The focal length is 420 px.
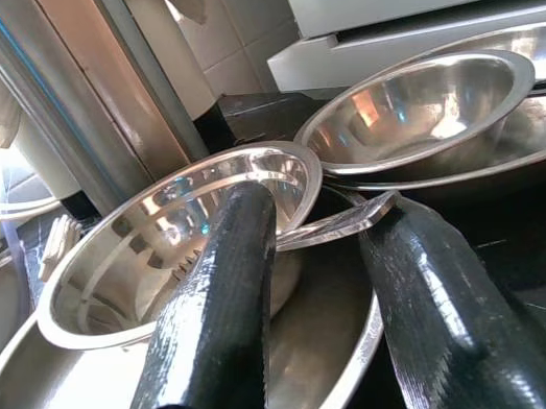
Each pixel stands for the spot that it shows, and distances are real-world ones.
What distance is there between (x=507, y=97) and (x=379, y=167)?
6.3 cm

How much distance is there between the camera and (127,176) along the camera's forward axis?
1.101 feet

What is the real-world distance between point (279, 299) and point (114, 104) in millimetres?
216

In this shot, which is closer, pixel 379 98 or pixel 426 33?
pixel 379 98

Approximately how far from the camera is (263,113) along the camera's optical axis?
19.27 inches

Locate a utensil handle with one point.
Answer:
(334, 222)

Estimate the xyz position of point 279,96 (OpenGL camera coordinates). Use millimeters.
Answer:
(7, 137, -523)

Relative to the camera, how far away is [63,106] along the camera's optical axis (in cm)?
30.5

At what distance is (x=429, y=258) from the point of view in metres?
0.07

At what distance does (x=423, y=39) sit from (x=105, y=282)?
338 mm

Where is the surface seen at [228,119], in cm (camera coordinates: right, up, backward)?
(-5.8, 10.9, -52.7)

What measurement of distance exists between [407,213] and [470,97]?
0.18 m

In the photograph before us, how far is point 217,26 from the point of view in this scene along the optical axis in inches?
24.69

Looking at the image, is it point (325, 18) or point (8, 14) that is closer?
point (8, 14)

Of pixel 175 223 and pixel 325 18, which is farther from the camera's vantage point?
pixel 325 18

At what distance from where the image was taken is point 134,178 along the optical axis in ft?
1.11

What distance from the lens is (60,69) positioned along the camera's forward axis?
0.29 m

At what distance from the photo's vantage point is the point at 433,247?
0.07m
